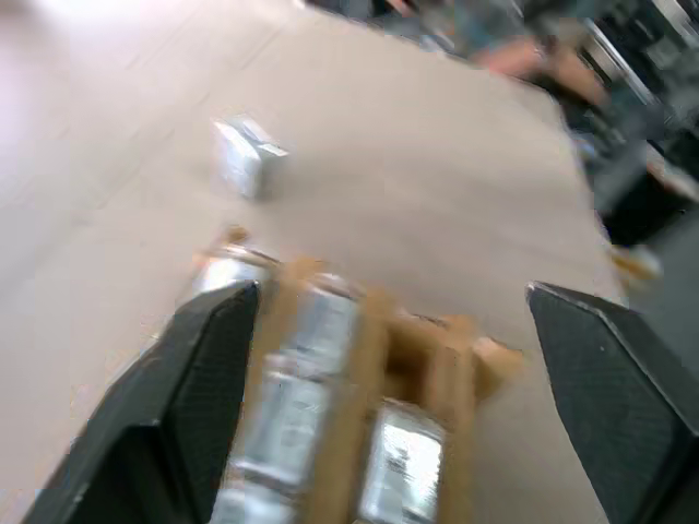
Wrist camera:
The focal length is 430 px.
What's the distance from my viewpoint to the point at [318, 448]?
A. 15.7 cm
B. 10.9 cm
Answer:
A
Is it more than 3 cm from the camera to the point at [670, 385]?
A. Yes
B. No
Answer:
A
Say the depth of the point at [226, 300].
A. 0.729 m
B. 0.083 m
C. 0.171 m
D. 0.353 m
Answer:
B
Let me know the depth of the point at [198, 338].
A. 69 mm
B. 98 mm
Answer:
A
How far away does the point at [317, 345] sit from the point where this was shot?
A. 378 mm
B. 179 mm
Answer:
B
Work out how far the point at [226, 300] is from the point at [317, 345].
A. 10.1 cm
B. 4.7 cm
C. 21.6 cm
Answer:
A
